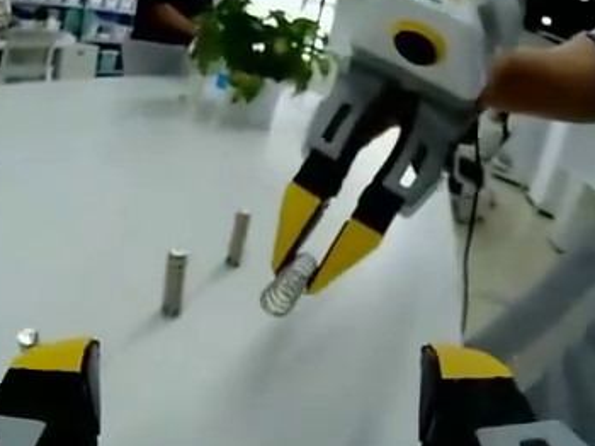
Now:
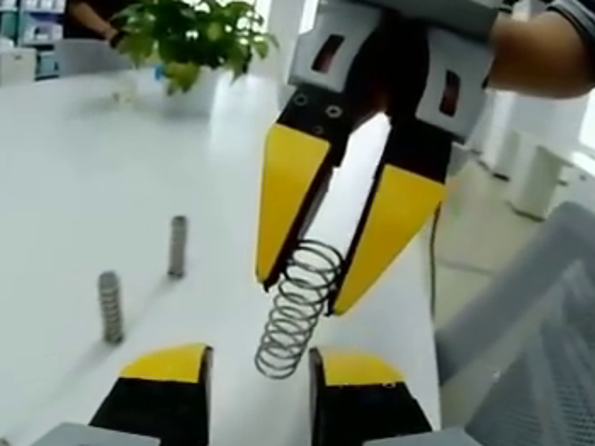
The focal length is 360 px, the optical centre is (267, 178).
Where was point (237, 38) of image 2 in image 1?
[301, 54]
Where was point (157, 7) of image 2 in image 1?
[226, 18]
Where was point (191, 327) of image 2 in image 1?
[236, 312]
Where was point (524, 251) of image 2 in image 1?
[547, 275]
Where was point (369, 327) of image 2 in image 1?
[403, 330]
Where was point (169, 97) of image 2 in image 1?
[232, 105]
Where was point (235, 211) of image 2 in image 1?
hidden
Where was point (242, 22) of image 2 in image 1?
[307, 39]
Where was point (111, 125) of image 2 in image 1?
[175, 125]
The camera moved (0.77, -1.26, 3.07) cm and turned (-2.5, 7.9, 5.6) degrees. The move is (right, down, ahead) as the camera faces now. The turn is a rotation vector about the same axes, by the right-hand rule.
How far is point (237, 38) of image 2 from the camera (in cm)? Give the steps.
Same point in image 1: (301, 54)
Lens distortion: too large to triangulate
Estimated depth ≈ 80.1 cm
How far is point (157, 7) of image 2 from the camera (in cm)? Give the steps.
Same point in image 1: (226, 18)
Lens distortion: too large to triangulate
Estimated depth ≈ 76.1 cm
